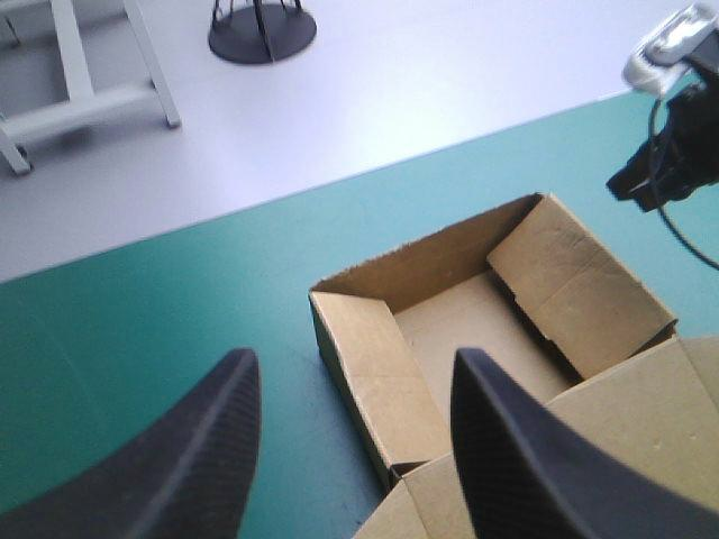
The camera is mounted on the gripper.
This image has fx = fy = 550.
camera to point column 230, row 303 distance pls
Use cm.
Looking through the camera, point column 230, row 303 is about 66 cm away.
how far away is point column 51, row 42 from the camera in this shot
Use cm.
The camera is separated from point column 51, row 42 by 239 cm.
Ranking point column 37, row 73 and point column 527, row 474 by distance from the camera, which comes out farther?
Of point column 37, row 73 and point column 527, row 474, the one with the larger depth is point column 37, row 73.
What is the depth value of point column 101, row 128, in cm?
Measured from the camera, point column 101, row 128 is 200 cm away.
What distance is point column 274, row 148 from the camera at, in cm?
The distance from the camera to point column 274, row 148 is 189 cm.
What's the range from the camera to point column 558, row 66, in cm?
The distance from the camera to point column 558, row 66 is 208 cm.
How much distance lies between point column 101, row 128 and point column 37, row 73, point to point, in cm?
The vector from point column 101, row 128 to point column 37, row 73 has a length of 52 cm.
